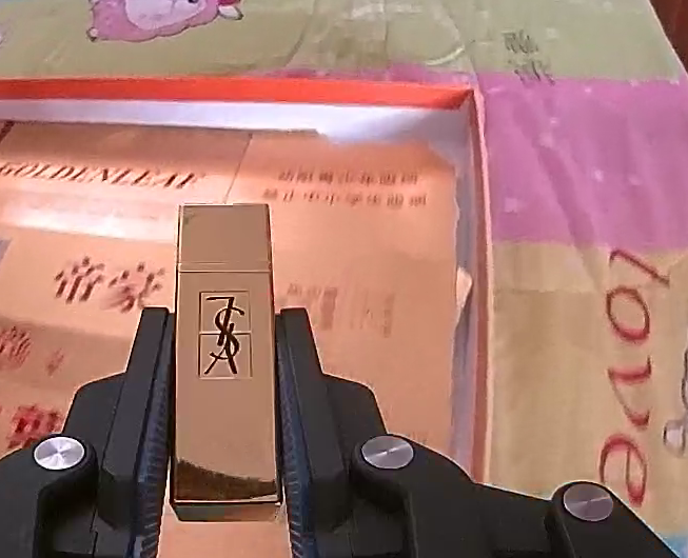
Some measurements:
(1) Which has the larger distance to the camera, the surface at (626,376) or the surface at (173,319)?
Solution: The surface at (626,376), by depth.
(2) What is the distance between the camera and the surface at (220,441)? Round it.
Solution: It's about 10 centimeters away.
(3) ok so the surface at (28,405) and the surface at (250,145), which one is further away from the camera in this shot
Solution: The surface at (250,145) lies farther out.
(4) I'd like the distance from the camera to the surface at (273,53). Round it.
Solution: The camera is 37 centimeters from the surface at (273,53).
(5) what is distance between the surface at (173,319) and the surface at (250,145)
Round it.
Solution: My estimate is 21 centimeters.
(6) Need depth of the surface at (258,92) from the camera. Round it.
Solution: The depth is 30 centimeters.
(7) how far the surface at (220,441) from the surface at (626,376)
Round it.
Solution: Roughly 18 centimeters.
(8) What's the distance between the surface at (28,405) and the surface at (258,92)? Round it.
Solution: Around 18 centimeters.
